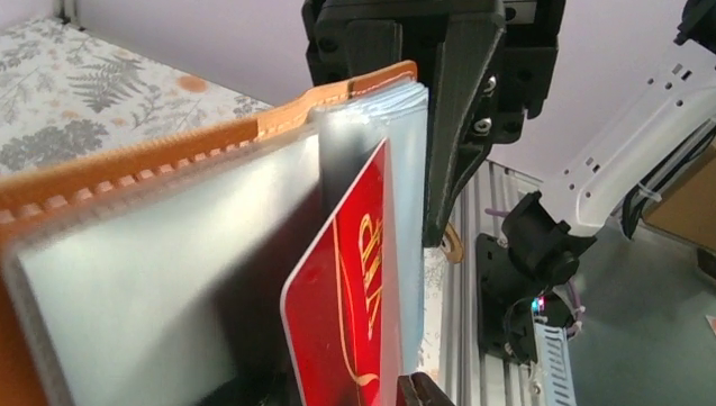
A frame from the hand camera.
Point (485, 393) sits 20.3 inches from the camera.
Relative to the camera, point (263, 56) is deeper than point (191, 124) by 5.2 inches.
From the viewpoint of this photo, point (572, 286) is 26.8 inches away.
